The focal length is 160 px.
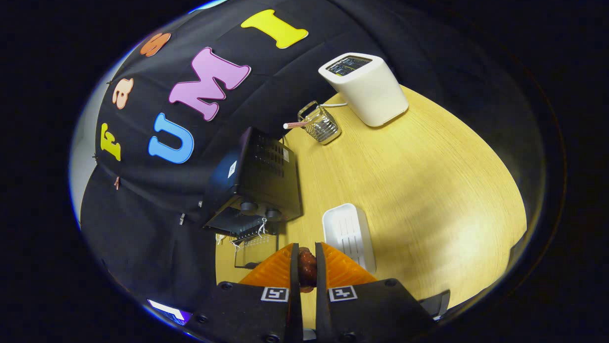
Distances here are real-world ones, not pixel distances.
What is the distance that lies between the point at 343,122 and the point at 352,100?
0.550ft

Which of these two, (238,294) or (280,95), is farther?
(280,95)

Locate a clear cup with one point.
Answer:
[321, 124]

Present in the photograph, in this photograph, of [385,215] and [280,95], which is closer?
[385,215]

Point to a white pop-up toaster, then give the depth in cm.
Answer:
[366, 88], 25.4 cm

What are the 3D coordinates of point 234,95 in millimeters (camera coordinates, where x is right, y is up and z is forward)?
(-312, 396, 607)

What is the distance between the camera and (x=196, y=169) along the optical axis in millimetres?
839

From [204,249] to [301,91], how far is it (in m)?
1.339

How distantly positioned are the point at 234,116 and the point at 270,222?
1.939 ft

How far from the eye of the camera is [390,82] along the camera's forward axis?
244mm

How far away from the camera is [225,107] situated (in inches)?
25.26

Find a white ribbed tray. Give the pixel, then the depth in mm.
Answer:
(348,232), 258 mm

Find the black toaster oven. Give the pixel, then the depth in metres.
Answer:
[260, 177], 0.344 metres

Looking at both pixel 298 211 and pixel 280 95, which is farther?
pixel 280 95

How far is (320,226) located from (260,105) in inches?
25.04

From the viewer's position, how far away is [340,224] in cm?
27.7

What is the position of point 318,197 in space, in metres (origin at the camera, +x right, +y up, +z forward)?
(0.034, -0.072, 0.393)

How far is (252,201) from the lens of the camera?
12.10 inches

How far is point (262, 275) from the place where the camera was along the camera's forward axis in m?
0.079

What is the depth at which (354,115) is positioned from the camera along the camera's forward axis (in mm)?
439

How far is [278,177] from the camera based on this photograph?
39.3 centimetres

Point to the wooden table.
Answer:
[420,192]
